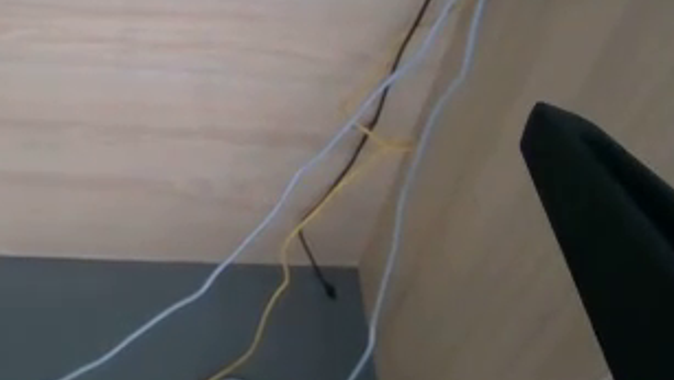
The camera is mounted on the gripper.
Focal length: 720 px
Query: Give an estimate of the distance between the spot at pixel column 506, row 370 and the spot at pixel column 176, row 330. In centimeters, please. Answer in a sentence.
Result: distance from the spot at pixel column 506, row 370 to the spot at pixel column 176, row 330 is roughly 54.0cm
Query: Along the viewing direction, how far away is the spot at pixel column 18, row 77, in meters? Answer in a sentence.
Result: The spot at pixel column 18, row 77 has a depth from the camera of 0.886m.
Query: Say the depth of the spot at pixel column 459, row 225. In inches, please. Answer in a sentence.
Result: The spot at pixel column 459, row 225 has a depth from the camera of 36.2in.
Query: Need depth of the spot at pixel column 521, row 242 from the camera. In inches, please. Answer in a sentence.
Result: The range from the camera to the spot at pixel column 521, row 242 is 31.2in.
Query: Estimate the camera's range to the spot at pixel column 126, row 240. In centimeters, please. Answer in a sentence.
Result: Looking through the camera, the spot at pixel column 126, row 240 is about 117.3cm away.
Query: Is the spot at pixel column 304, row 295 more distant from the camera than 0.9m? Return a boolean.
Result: True
